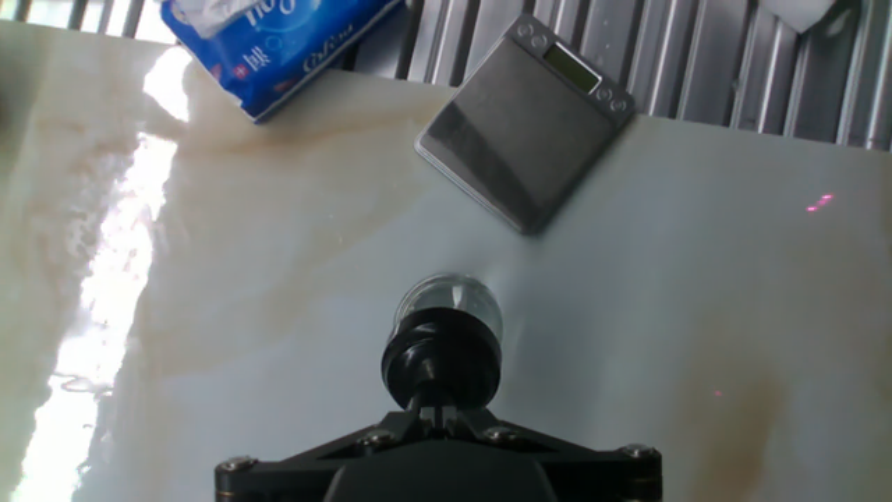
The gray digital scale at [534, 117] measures 105 mm across.
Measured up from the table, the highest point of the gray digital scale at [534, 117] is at 17 mm.
